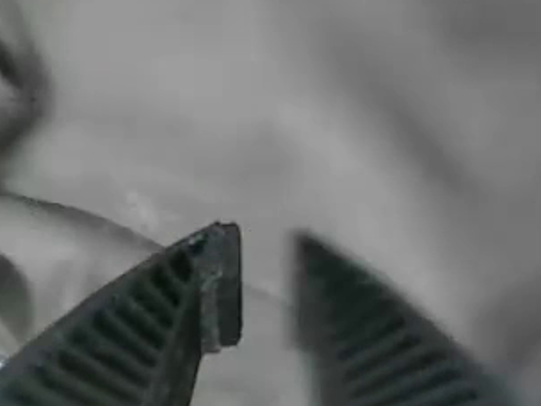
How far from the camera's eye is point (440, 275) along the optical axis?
0.211 meters

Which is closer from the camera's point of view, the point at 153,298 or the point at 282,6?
the point at 153,298

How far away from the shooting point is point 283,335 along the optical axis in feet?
0.732

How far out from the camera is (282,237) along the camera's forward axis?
0.677 ft

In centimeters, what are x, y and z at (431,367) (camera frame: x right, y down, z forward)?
(2.0, 2.0, 10.0)

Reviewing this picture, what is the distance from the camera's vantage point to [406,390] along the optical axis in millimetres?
97

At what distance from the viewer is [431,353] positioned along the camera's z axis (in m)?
0.103

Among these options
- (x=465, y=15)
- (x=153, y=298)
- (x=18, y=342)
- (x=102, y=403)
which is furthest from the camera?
(x=18, y=342)

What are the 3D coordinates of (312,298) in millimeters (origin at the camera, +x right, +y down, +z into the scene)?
(6, 14, 117)

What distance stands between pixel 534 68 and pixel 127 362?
0.397 ft

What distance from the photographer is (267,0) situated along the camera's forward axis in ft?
0.568

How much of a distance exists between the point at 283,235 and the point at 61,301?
6.3 centimetres

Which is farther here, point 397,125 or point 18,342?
point 18,342

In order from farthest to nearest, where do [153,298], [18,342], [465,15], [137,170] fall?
[18,342], [137,170], [465,15], [153,298]

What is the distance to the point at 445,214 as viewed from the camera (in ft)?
0.660

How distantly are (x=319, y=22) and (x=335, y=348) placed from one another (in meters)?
0.091

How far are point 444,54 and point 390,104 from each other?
17mm

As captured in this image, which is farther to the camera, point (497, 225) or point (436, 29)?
point (497, 225)

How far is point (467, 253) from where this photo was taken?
0.208 metres

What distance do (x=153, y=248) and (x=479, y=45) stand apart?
0.096 m

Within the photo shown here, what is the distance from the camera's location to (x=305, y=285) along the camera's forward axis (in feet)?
0.399

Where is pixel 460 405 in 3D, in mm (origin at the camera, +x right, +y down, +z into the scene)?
(22, 23, 94)

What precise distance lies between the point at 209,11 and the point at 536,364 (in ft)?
0.437
